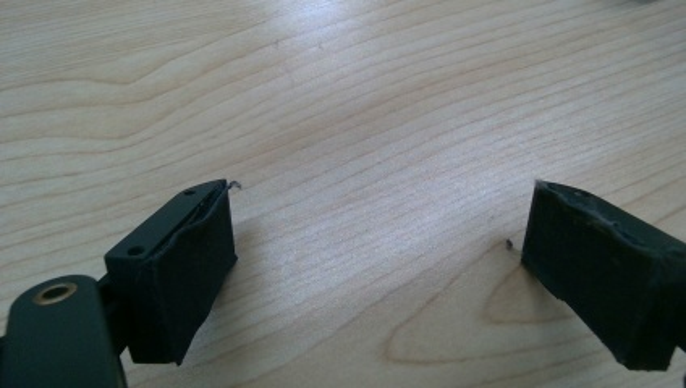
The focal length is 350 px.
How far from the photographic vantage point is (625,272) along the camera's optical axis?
0.205 ft

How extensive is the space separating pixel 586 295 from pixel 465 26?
0.11 metres

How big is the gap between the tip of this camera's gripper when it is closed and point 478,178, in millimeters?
34

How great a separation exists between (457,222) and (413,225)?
0.01 metres

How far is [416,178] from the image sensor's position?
11.2 cm

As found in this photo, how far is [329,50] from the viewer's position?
13.7cm

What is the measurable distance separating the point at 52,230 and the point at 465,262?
124mm

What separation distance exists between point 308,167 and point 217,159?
0.03m

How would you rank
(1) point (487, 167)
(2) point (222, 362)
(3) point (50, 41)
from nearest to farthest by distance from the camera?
(2) point (222, 362), (1) point (487, 167), (3) point (50, 41)

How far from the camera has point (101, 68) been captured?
134 millimetres

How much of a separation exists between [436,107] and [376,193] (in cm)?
4.1

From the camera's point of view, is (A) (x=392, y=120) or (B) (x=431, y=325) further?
(A) (x=392, y=120)

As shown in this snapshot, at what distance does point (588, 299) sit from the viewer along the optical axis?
72 millimetres

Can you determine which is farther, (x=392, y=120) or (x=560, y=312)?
(x=392, y=120)

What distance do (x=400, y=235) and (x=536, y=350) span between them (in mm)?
46

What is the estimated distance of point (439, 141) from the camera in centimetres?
11.9

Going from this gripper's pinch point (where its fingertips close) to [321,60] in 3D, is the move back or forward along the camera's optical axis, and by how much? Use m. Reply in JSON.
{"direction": "forward", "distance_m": 0.023}

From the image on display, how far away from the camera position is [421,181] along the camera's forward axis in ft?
0.37

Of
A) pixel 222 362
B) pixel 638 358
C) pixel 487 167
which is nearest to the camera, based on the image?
pixel 638 358

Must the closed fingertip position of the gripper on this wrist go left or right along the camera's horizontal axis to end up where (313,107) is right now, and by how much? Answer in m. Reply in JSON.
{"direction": "left", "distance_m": 0.021}

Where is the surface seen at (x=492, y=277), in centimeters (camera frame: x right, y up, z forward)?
(4.2, -2.3, 9.9)

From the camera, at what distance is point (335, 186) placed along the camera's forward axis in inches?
4.39

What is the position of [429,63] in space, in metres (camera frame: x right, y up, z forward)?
(0.033, 0.050, 0.134)

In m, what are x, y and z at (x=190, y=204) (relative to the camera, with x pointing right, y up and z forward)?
(-0.034, -0.002, 0.077)

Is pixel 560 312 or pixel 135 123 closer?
pixel 560 312

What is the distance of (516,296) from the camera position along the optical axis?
96 mm

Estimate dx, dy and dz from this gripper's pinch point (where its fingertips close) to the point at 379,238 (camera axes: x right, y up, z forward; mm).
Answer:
(1, -11, -8)
